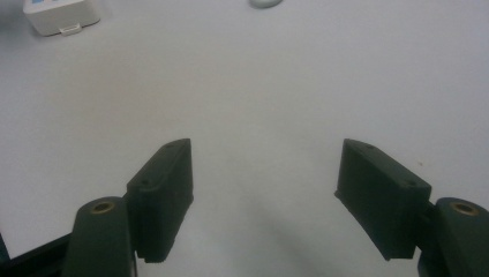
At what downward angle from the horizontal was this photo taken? approx. 54°
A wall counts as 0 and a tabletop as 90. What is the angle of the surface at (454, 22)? approx. 90°
